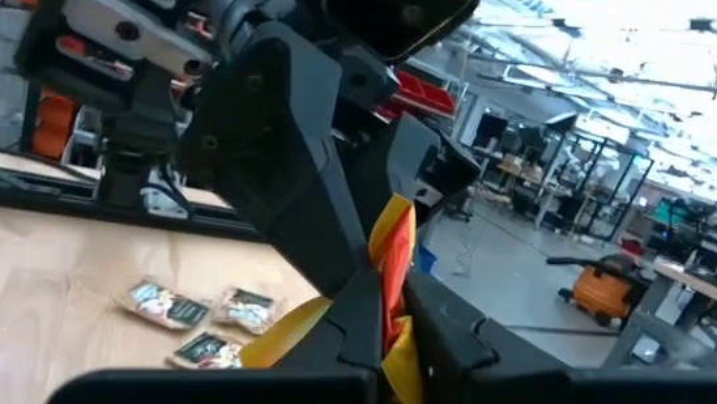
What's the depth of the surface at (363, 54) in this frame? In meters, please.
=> 0.179 meters.
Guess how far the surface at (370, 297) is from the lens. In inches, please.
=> 3.3 inches.
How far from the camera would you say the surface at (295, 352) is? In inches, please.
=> 2.4 inches.
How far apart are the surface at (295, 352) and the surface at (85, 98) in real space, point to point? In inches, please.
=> 5.1 inches.
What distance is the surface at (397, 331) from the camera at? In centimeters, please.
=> 8.6 centimeters.
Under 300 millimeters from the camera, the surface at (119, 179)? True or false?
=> False.
